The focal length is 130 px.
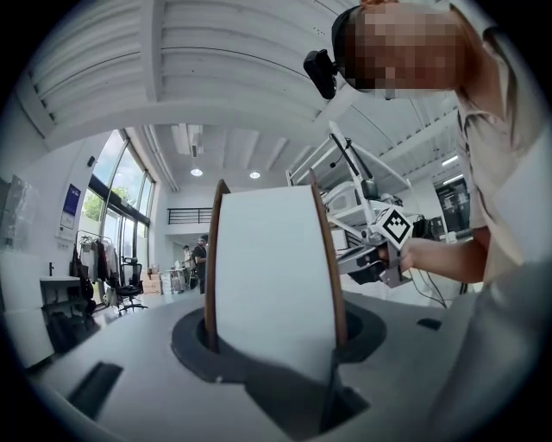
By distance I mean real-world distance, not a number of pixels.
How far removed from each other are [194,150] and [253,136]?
2192mm

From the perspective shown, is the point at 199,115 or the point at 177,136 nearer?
the point at 199,115

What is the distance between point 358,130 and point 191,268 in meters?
4.221

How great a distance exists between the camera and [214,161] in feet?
17.228

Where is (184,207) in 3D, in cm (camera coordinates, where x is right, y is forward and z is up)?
(-448.6, 548.1, 64.4)

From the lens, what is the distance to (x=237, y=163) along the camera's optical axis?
5.745m

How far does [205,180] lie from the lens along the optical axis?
6.005 m

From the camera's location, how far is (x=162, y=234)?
4.400 meters

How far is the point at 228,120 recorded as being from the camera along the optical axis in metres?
1.140

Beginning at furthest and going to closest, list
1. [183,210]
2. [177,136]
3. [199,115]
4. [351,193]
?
[183,210] → [177,136] → [199,115] → [351,193]

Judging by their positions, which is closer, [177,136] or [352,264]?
[352,264]

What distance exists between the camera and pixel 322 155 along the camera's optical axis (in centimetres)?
85.9

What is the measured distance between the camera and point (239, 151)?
5.046 m

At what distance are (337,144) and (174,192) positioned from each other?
23.909ft

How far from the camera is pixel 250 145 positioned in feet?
15.690

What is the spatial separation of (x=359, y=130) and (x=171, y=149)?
5956 mm

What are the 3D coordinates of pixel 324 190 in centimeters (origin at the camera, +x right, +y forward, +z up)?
(52.4, 137.7, 34.0)
